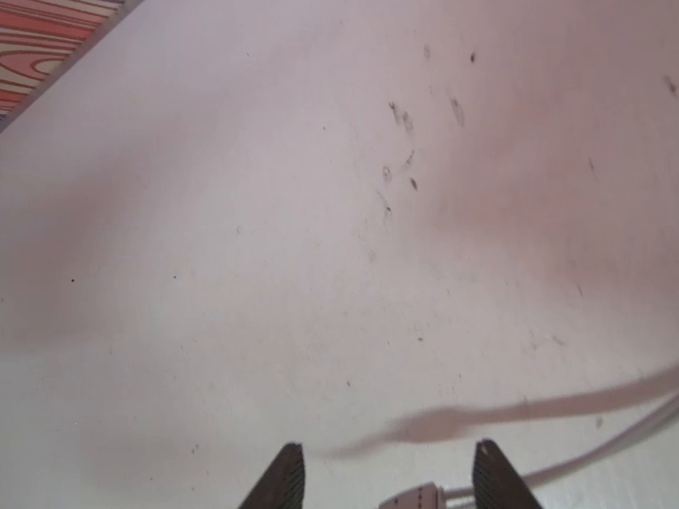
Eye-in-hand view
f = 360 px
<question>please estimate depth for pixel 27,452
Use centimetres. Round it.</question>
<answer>about 39cm</answer>
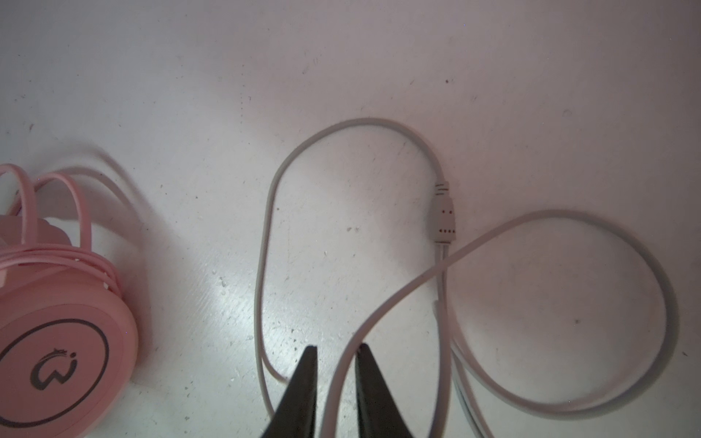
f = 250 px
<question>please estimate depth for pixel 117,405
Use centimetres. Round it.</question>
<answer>about 20cm</answer>
